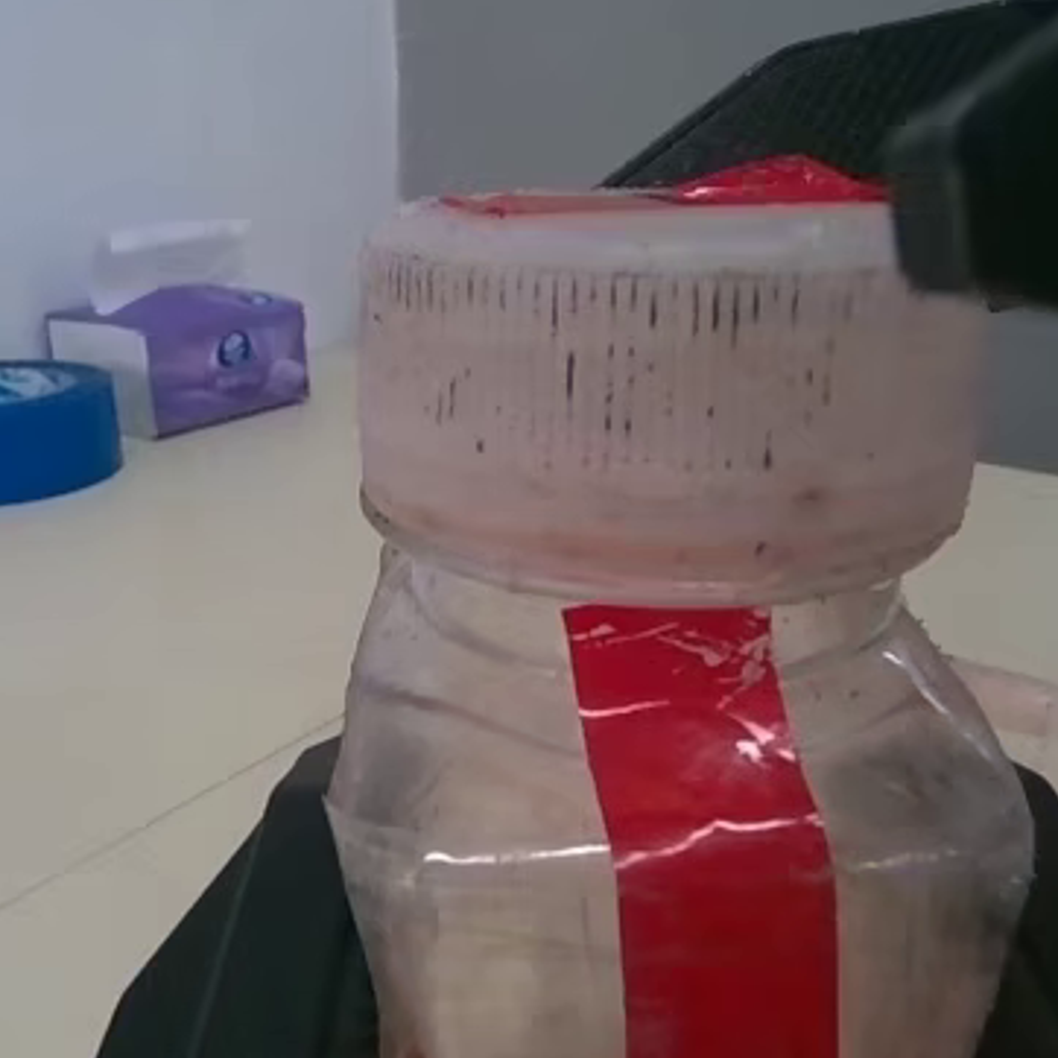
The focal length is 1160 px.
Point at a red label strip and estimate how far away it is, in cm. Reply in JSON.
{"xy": [711, 813], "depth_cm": 5.8}
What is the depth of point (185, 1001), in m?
0.06
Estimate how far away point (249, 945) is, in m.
0.06
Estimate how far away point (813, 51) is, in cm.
8.4
